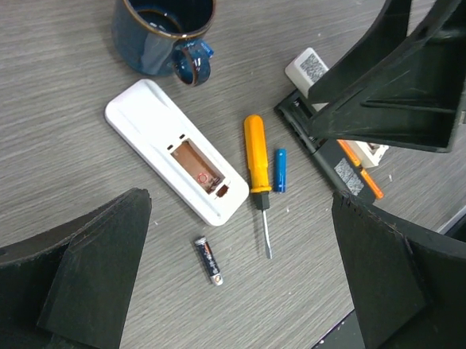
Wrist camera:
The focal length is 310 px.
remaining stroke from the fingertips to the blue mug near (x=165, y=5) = 17.5 centimetres
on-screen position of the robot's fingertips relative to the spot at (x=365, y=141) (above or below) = below
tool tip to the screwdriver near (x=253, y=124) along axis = 13.0 centimetres
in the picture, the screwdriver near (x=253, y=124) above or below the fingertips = above
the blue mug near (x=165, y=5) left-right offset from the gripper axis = left: 6.2 centimetres
